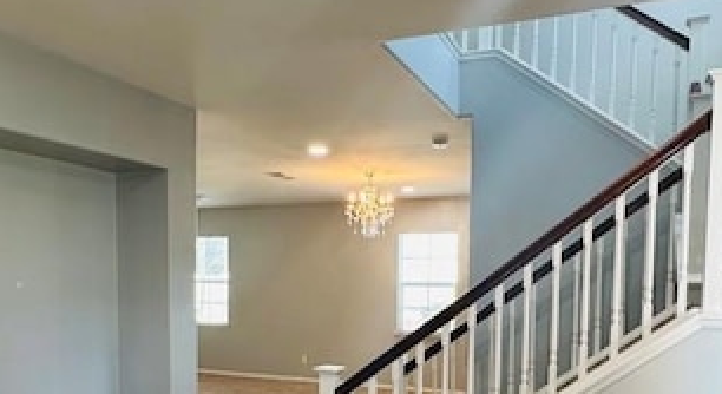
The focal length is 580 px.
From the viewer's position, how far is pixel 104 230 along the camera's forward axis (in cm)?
373

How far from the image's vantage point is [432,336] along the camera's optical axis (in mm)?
2551

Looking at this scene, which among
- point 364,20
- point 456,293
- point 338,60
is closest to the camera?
point 364,20

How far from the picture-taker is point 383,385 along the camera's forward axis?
6642 millimetres

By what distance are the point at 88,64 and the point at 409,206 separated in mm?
5216

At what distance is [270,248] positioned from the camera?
831cm

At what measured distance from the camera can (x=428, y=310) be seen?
24.6 feet

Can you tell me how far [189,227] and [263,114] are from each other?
0.90 meters

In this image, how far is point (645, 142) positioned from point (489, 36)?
50.7 inches

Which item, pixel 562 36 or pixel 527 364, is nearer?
pixel 527 364

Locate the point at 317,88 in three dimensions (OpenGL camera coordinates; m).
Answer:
(-0.24, 0.60, -3.42)

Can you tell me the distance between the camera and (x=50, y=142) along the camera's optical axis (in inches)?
118

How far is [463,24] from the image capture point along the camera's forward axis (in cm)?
256

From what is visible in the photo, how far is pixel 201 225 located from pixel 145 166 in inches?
216

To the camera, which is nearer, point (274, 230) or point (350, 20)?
point (350, 20)

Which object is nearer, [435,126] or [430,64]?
[430,64]

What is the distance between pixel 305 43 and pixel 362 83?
63 cm

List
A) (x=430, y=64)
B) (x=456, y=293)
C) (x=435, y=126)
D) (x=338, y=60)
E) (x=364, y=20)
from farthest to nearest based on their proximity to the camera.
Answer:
(x=456, y=293) → (x=435, y=126) → (x=430, y=64) → (x=338, y=60) → (x=364, y=20)

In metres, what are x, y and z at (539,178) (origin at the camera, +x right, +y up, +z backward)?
(1.20, 0.11, -3.89)

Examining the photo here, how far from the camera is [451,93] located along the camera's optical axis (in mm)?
4067

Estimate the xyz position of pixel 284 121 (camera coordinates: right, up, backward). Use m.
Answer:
(-0.53, 0.50, -4.14)

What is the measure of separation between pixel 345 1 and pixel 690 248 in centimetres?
165

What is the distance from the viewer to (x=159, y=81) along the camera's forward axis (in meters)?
3.34
